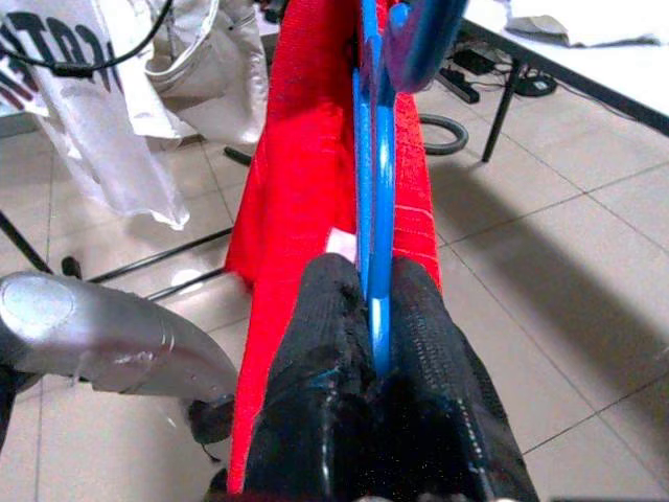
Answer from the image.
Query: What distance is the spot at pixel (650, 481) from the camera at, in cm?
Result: about 83.0 centimetres
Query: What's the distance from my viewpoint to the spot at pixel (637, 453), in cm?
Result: about 86.2 centimetres
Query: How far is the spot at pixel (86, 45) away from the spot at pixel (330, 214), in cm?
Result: about 78.5 centimetres
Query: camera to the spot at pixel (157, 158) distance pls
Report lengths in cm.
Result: about 89.7 centimetres
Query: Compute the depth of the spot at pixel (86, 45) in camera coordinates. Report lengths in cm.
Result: about 72.2 centimetres
